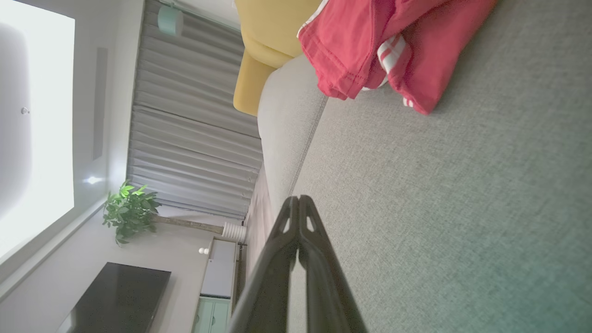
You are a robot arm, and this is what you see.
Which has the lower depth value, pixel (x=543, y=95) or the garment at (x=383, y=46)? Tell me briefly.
Should be pixel (x=543, y=95).

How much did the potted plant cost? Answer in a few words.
Can't tell from the photo

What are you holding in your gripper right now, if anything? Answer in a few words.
Nothing, it's empty

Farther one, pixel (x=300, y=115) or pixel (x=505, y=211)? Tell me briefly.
My answer is pixel (x=300, y=115).

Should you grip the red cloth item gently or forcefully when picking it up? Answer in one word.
Gently

